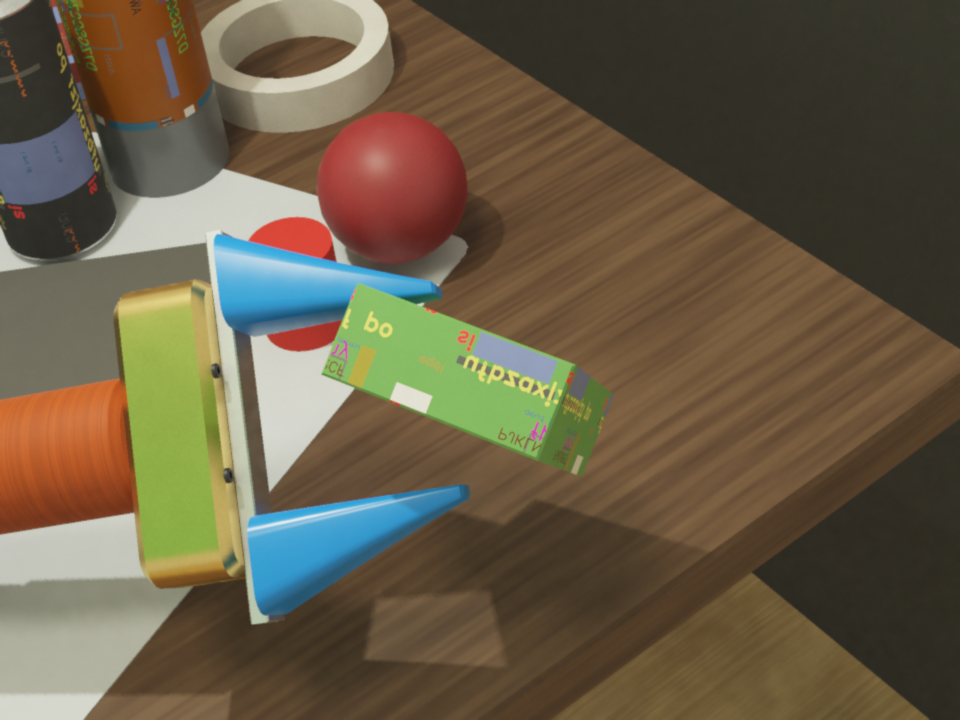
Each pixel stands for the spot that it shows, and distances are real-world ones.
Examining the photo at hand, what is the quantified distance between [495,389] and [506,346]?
0.013 metres

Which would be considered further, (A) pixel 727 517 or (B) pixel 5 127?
(B) pixel 5 127

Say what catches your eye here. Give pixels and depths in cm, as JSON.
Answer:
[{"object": "ball", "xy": [392, 187], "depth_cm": 66.8}, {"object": "box", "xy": [469, 379], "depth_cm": 46.1}]

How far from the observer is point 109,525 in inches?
24.30

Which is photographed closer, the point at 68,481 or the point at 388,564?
the point at 68,481

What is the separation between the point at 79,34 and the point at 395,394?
1.078 feet

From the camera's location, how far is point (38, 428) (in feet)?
1.678

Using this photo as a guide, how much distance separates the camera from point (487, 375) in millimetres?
460

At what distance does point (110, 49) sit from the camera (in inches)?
27.90

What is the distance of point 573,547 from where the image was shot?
58.9 cm

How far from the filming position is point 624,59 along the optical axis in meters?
1.109

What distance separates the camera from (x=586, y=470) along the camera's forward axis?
0.616m

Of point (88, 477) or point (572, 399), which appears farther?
point (88, 477)

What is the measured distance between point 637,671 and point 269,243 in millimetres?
709

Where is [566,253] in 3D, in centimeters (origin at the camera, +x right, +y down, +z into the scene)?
(3.9, -4.8, 71.1)

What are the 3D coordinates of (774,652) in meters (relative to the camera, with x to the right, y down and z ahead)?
(0.236, 0.235, 1.270)

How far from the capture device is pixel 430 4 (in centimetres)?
129.6

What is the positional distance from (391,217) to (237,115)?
0.167 m
